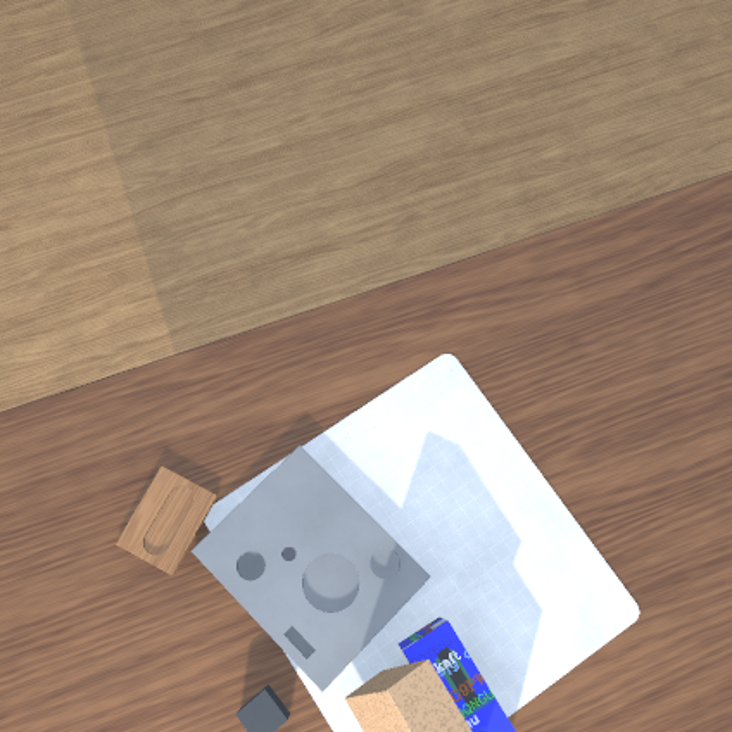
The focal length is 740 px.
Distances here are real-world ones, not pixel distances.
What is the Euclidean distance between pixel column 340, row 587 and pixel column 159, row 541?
15.5 cm

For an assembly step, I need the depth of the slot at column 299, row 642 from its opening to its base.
0.8 cm

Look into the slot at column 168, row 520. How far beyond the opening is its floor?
0.4 cm

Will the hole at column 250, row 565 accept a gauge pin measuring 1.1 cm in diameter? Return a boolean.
True

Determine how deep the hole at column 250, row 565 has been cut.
1.1 cm

